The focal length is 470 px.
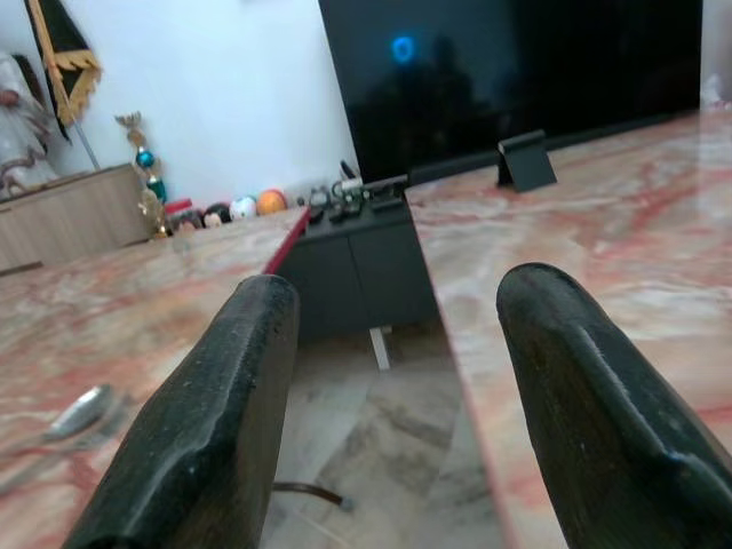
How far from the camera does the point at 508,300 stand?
0.102 meters

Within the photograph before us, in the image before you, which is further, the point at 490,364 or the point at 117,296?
the point at 117,296

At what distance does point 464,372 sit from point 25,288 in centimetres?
103.5

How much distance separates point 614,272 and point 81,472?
0.454 metres

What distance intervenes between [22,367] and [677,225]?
75.3cm

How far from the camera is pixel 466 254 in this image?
0.531m

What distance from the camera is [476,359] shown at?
0.328m

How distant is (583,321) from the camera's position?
0.076 meters

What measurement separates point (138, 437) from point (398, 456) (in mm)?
1303

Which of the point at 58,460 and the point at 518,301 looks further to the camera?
the point at 58,460

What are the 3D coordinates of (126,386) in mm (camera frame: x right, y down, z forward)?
(-235, 109, 447)

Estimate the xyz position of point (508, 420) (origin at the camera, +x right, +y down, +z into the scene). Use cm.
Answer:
(7.9, 8.4, 26.4)

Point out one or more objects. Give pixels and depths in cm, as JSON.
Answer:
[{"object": "spoon", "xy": [79, 415], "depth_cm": 39.5}]

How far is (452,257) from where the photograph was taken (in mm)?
532

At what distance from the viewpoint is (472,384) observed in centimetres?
30.0

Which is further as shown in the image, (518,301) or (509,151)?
(509,151)

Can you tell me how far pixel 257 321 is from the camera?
7.8 cm

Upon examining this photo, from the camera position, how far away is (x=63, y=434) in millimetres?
386
